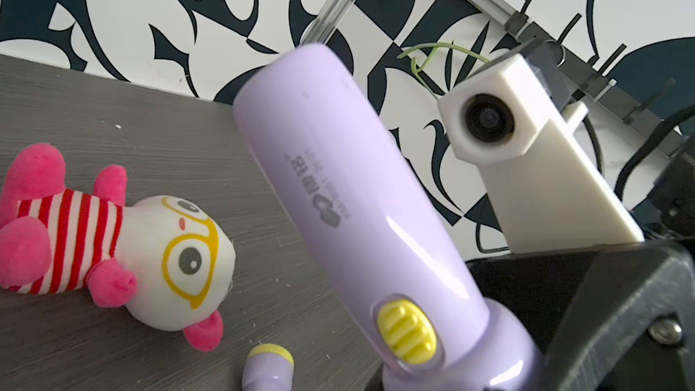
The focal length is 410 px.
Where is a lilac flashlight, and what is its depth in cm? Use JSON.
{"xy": [452, 344], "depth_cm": 10.1}
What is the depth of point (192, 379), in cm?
35.1
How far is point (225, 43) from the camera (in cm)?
76.0
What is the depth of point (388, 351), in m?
0.106
